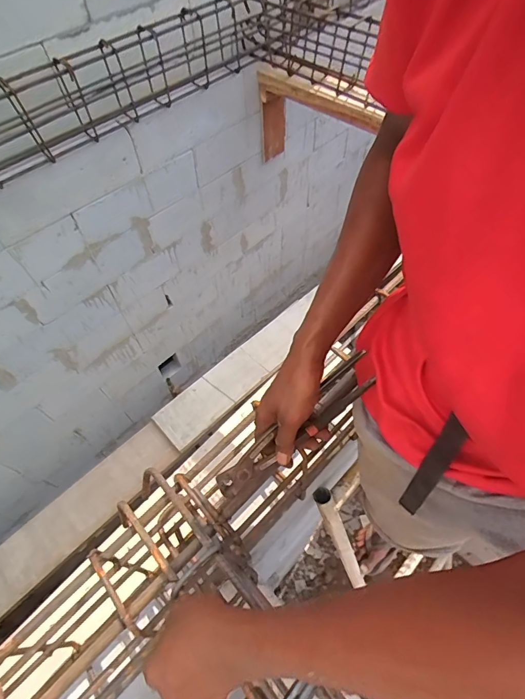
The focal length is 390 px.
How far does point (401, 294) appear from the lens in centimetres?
47.7

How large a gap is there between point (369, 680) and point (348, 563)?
878 mm

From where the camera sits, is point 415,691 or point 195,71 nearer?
point 415,691

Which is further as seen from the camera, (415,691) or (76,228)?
(76,228)

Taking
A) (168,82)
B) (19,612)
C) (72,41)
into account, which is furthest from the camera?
(19,612)

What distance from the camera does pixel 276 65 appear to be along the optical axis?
1.800 meters

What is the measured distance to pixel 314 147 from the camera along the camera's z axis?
2.499 meters

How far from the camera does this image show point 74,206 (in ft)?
5.189

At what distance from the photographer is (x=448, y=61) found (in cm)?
20.5

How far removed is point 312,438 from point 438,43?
41.4cm

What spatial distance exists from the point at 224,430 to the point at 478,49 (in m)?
2.595

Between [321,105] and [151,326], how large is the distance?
151.1 centimetres

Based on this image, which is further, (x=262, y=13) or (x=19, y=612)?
(x=19, y=612)

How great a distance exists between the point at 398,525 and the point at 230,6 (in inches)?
77.32

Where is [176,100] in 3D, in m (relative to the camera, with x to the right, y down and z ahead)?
(-0.361, -1.047, 1.602)

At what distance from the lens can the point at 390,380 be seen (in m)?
0.494

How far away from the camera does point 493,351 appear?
0.870 feet

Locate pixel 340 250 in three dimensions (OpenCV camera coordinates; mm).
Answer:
(88, -112, 440)

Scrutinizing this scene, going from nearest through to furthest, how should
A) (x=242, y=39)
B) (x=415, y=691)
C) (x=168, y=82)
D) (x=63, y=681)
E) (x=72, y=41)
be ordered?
1. (x=415, y=691)
2. (x=63, y=681)
3. (x=72, y=41)
4. (x=168, y=82)
5. (x=242, y=39)

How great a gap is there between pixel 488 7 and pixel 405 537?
69.0 cm

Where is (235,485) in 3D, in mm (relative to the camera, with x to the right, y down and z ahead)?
(-33, 167, 484)

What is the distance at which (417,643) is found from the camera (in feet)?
0.792

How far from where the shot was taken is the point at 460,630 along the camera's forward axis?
0.228 m
